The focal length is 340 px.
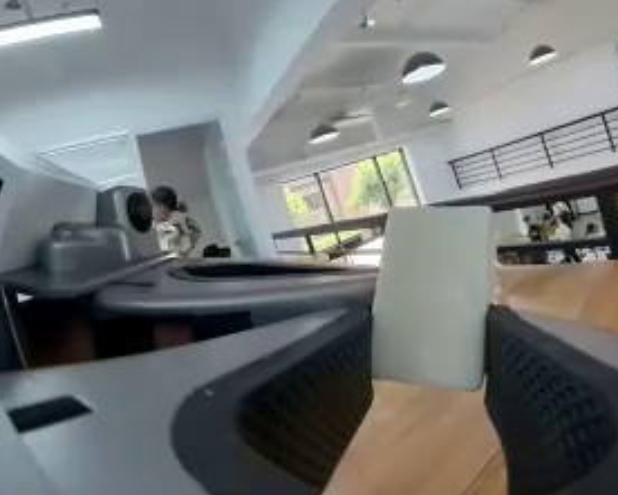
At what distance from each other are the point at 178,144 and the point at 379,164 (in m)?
4.138

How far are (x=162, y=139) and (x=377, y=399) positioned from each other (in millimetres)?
3498

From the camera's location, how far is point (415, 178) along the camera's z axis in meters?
6.571

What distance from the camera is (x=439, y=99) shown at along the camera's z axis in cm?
611.7

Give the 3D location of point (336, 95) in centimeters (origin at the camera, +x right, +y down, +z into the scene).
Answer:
(39.3, -270.7, 576.6)

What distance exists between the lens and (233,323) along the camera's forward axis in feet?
0.366

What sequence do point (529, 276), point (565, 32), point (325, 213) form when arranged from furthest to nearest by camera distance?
point (325, 213), point (565, 32), point (529, 276)

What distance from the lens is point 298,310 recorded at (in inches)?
4.42

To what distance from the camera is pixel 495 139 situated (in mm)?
5808

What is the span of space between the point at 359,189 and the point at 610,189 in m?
5.905

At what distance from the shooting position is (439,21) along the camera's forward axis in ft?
13.177

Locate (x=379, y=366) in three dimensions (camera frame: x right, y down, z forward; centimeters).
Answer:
(2.1, 3.9, 11.2)

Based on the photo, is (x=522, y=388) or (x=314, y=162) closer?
(x=522, y=388)

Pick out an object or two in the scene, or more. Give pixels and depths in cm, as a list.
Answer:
- food (437, 294): 10.2 cm

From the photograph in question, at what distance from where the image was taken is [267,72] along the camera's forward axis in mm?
2464

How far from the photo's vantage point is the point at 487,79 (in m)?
5.294

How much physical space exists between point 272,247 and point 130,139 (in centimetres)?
169.2

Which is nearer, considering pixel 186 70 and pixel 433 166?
pixel 186 70
